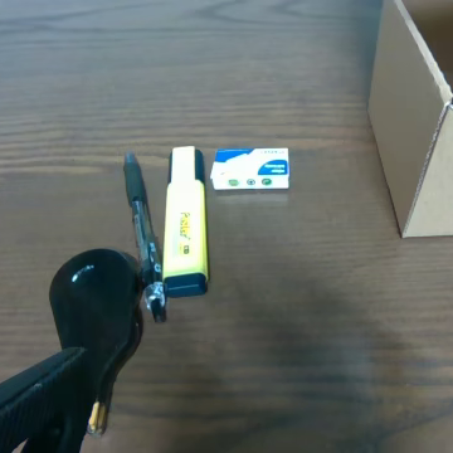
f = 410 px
breadth of the yellow highlighter:
2.5 cm
depth of the dark pen:
28.3 cm
